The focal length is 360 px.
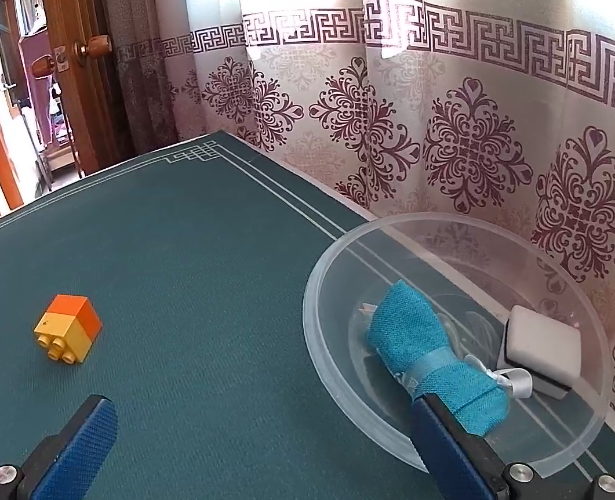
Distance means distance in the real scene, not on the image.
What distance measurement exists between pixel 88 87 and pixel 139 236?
1.867 feet

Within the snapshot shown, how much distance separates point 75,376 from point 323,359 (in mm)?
175

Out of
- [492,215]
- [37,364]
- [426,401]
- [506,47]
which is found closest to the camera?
[426,401]

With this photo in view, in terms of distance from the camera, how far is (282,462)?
16.5 cm

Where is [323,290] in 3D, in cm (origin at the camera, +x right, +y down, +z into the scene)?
(1.1, 2.6, 22.9)

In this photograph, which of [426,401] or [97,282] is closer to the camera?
[426,401]

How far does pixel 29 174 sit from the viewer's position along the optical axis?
2.285 metres

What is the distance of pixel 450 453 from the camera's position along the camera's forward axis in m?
0.079

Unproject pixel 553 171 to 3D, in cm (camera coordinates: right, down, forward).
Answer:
(20.5, -7.0, 24.1)

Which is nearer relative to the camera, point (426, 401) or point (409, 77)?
point (426, 401)

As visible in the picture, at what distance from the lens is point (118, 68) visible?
2.700ft

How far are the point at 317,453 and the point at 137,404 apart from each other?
11.5 cm

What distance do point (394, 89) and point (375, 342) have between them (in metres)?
0.207

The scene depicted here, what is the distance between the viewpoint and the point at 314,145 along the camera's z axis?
486 millimetres

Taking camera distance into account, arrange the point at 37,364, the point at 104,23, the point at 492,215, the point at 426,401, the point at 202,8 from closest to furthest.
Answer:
the point at 426,401 → the point at 37,364 → the point at 492,215 → the point at 202,8 → the point at 104,23

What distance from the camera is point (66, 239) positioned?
0.338m

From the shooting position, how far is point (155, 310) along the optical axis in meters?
0.255

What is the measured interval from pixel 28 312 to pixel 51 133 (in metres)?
2.787

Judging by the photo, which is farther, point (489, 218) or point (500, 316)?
point (489, 218)

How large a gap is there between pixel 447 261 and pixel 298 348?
0.158m

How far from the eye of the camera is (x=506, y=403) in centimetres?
15.3

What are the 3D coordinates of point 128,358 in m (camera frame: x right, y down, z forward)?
(-0.123, 0.073, 0.217)

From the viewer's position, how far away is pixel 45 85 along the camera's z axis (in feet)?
6.174
